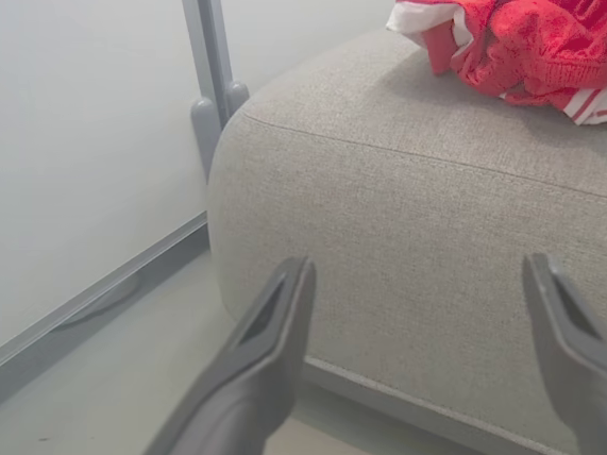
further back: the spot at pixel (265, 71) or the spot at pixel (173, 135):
the spot at pixel (265, 71)
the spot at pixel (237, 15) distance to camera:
80 cm
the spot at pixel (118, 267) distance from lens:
75 cm
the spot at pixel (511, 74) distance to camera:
34 cm
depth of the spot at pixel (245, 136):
46 cm
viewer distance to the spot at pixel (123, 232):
74 cm
